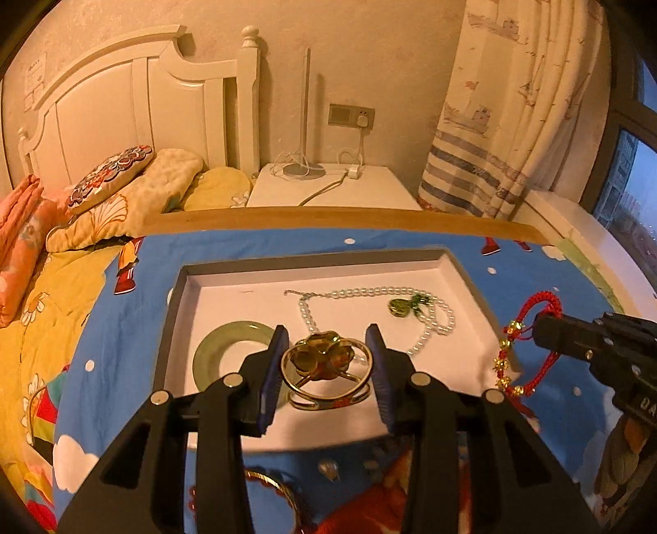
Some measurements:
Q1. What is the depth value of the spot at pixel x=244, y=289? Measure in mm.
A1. 246 mm

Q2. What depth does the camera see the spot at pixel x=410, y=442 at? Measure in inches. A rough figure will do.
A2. 6 in

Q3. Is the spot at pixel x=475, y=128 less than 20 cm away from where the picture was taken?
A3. No

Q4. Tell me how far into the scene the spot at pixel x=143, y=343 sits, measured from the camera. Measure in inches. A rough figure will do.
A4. 7 in

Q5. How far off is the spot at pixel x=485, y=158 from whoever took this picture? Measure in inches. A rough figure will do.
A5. 24 in

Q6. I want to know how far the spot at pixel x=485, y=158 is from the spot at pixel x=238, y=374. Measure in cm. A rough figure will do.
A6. 84 cm

